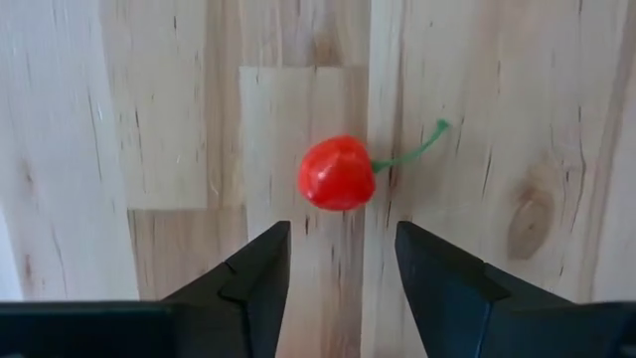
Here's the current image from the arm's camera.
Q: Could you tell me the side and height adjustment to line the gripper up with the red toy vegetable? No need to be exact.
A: 1 cm to the left, then 2 cm up.
